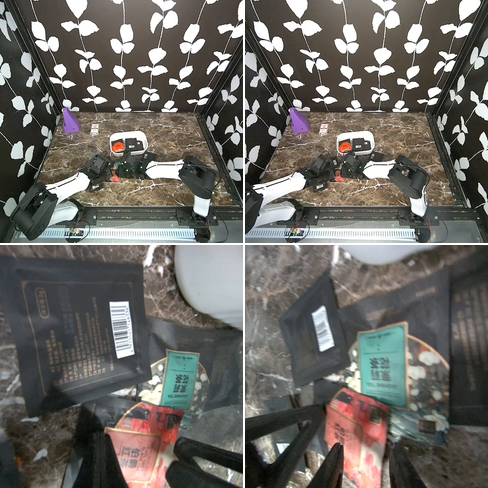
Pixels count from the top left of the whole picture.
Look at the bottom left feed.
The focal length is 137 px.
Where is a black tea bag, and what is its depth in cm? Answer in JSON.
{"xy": [75, 329], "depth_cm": 8.1}
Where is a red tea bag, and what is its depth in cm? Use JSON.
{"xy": [140, 447], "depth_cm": 10.1}
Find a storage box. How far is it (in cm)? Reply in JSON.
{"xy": [237, 287], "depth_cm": 7.9}
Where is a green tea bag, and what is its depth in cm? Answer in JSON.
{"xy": [178, 379], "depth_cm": 11.5}
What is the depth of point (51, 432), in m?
0.085
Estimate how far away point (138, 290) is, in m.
0.098
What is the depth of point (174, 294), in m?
0.114
